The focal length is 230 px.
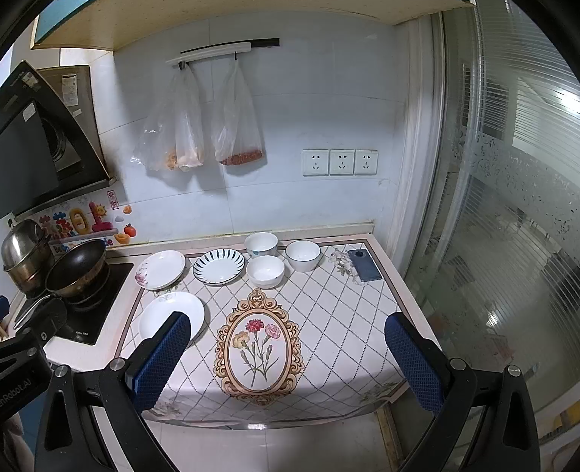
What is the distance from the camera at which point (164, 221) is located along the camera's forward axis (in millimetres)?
798

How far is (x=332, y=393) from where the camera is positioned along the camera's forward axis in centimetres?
46.3

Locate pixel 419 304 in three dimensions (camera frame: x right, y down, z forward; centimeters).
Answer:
(50.0, 26.0, 77.1)

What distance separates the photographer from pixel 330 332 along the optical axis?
21.81 inches

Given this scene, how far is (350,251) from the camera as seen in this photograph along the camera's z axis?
0.825 meters

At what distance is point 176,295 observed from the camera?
64.5cm

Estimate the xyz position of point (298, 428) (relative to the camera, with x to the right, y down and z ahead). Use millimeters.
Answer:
(47, 966, 880)

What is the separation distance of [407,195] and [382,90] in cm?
36.4

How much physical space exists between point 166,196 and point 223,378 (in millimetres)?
626

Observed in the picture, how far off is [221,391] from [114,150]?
81.9 cm

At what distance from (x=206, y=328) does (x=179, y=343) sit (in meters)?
0.539

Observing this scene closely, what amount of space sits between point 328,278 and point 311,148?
421 millimetres

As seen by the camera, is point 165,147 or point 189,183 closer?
point 165,147

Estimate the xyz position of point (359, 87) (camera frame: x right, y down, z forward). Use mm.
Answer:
(220, -475, 609)

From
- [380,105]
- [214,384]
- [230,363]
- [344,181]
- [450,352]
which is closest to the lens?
[214,384]

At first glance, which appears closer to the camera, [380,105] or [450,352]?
[450,352]

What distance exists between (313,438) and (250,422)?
55.1 cm

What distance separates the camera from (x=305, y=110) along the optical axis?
0.644 meters

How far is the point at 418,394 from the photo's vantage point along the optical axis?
0.069 metres

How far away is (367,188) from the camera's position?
0.821 metres

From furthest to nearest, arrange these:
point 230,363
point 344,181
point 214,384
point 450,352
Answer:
point 344,181 → point 450,352 → point 230,363 → point 214,384

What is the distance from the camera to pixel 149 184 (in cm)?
70.9
